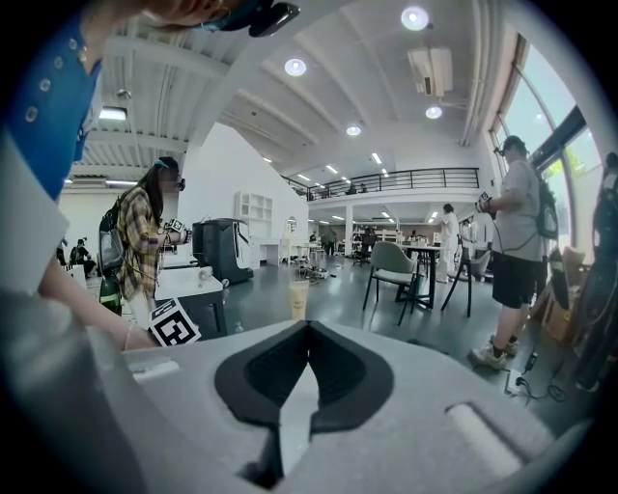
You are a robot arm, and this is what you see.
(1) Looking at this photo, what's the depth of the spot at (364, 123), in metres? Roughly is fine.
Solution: 5.1 meters
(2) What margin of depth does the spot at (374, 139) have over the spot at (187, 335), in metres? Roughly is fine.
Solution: 5.2 meters
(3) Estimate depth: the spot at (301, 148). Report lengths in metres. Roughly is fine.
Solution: 7.2 meters
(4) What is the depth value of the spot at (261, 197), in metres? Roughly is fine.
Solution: 3.6 meters
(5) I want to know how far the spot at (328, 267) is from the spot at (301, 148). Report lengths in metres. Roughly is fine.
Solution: 7.0 meters
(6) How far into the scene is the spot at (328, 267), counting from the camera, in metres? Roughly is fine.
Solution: 3.9 meters
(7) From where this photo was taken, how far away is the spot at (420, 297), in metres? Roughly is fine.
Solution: 1.7 meters
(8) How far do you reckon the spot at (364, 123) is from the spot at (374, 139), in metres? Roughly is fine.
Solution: 0.8 meters
